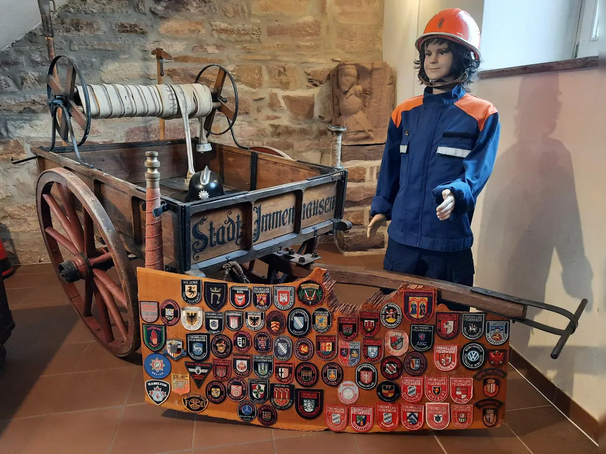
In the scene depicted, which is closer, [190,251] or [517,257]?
[190,251]

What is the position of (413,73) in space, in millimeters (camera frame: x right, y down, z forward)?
(677, -939, 2943)

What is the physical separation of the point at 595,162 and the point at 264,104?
2354 millimetres

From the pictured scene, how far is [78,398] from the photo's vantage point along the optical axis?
1.87 meters

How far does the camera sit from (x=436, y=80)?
1733 mm

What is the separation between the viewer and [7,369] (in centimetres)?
203

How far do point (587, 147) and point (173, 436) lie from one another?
1.74m

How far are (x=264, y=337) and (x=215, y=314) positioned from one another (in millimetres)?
183

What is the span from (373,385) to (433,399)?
0.21 meters

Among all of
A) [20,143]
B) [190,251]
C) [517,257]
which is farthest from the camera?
[20,143]

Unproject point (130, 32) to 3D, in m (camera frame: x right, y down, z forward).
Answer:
(-1.13, -1.27, 3.12)

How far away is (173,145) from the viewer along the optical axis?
268 centimetres

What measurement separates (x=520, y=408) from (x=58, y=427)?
1.71 m

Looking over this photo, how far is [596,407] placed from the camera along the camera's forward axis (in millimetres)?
1662

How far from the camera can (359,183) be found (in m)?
3.42

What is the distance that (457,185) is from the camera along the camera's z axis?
62.9 inches

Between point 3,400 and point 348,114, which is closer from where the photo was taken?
point 3,400

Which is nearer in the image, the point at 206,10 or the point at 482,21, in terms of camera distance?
the point at 482,21

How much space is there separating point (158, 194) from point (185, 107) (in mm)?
968

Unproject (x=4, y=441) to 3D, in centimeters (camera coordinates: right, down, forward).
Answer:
(-102, 73, 162)

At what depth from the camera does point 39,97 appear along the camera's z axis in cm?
304

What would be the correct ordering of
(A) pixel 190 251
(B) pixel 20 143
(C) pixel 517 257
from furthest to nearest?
(B) pixel 20 143
(C) pixel 517 257
(A) pixel 190 251

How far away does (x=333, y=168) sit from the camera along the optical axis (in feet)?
6.86
